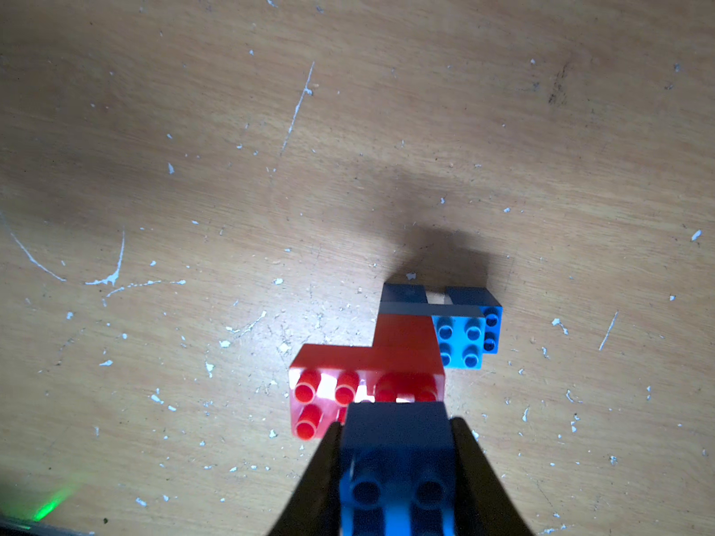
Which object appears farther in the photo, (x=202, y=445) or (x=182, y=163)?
(x=202, y=445)

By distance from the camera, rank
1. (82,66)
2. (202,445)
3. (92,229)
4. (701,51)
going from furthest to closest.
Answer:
(202,445) > (92,229) > (82,66) > (701,51)

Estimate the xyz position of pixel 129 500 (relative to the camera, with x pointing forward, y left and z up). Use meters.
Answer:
(0.309, 0.212, -0.205)

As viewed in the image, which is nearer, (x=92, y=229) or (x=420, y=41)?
(x=420, y=41)

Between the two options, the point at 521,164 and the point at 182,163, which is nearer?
the point at 521,164

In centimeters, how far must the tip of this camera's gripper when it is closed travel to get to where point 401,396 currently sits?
1.8

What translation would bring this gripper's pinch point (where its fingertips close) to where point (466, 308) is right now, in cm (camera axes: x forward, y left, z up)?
(8.2, -5.6, 2.7)

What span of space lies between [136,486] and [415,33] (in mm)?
426

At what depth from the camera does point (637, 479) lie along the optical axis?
0.236 m

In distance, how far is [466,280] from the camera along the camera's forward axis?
0.220 metres

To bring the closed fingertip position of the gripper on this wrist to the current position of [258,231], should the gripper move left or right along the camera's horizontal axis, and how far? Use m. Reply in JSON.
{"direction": "left", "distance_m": 0.083}

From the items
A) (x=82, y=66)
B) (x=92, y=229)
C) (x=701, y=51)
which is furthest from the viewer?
(x=92, y=229)

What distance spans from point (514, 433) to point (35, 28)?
44.5cm

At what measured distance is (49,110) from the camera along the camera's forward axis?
0.770ft

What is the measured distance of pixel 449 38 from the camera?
188 mm

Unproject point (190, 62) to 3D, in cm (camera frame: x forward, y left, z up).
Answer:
(21.4, 11.1, 12.9)

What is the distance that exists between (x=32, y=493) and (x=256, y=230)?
1.096 feet

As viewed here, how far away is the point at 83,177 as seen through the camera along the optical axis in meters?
0.243

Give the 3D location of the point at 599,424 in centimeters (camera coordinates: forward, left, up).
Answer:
(23.0, -20.1, -12.1)

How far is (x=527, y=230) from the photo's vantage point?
0.676 ft

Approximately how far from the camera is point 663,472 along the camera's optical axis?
232 mm

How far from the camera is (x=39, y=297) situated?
271 mm

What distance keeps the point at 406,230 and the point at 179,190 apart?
169 mm

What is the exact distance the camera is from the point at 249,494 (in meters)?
0.290

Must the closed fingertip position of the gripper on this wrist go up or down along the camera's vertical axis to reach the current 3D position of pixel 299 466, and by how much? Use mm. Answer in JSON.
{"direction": "down", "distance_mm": 115}

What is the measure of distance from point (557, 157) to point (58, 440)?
18.60 inches

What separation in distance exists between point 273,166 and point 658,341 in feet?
1.037
